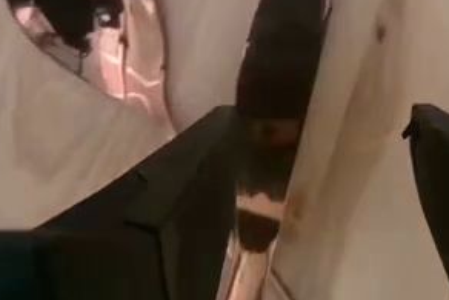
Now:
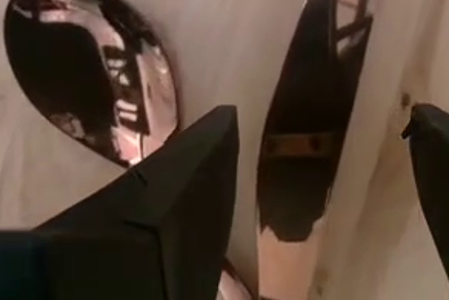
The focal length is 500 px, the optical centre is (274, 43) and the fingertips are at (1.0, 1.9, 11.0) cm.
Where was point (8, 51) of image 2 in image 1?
out of view
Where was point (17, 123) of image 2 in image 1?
[10, 50]
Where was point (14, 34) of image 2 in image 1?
out of view
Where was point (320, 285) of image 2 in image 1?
[296, 209]
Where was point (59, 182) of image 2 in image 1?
[50, 108]
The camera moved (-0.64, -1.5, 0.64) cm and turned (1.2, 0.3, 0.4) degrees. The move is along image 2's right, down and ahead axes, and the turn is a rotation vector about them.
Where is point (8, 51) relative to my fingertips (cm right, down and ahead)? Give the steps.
Same point in image 1: out of view, so can't triangulate
Depth ≈ 12.2 cm
Right of the camera = (x - centre x) · depth / focal length = (8 - 274) · 12.2 / 500 = -6.5 cm
Down from the camera = (y - centre y) · depth / focal length = (51 - 43) · 12.2 / 500 = 0.2 cm
Offset = (right, down, depth) - fingertips = (-6.5, 0.2, 12.2) - (1.0, 1.9, 11.0) = (-7.5, -1.7, 1.2) cm
Between the fingers? no
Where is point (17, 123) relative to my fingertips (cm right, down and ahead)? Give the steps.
Same point in image 1: (10, 50)
Lens distortion: small
Corrected for the turn = (10, 50) rotated by (-1.2, -0.3, -0.4) degrees = (7, 62)
Parallax in y = 62 - 123 = -61 px
Pixels from centre = 62 - 43 = 19 px
Depth = (focal length · move down - pixels from centre · move ahead) / parallax = (500 · (-1.5) - 19 · 0.64) / (-61) = (-750 - 12.16) / (-61) = -762.16 / (-61) = 12.5 cm
Right of the camera = (x - centre x) · depth / focal length = (17 - 274) · 12.5 / 500 = -6.4 cm
Down from the camera = (y - centre y) · depth / focal length = (123 - 43) · 12.5 / 500 = 2.0 cm
Offset = (right, down, depth) - fingertips = (-6.4, 2.0, 12.5) - (1.0, 1.9, 11.0) = (-7.4, 0.1, 1.5) cm
Between the fingers? no
